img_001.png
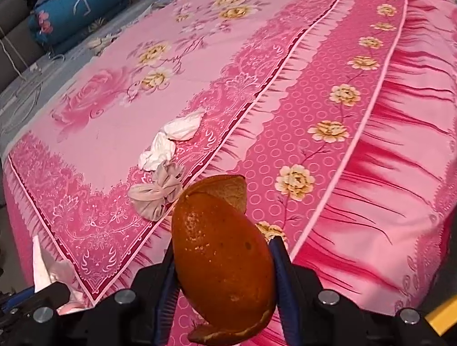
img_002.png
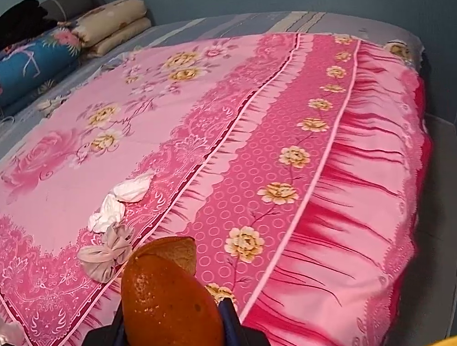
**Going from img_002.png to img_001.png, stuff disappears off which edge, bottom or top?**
Top.

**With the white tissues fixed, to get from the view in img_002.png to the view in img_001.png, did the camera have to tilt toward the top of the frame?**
No.

